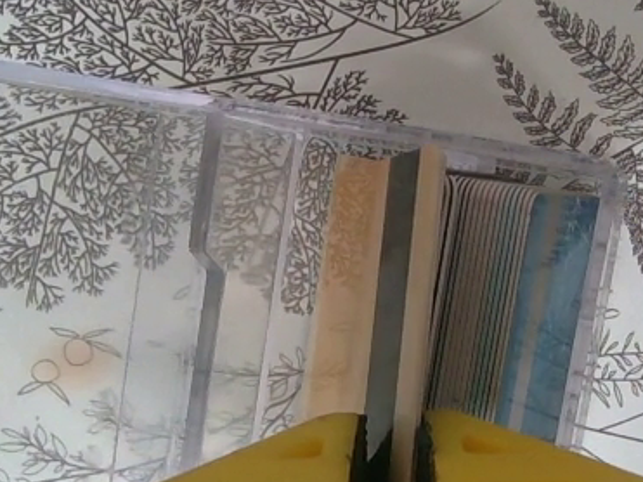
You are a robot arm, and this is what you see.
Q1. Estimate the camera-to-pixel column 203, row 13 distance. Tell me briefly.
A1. 0.157 metres from the camera.

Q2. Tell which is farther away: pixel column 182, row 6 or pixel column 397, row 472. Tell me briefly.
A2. It's pixel column 182, row 6.

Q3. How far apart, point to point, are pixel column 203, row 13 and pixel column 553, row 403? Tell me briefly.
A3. They're about 0.123 metres apart.

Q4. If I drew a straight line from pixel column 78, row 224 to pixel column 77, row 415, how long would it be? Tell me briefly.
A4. I'd say 0.046 metres.

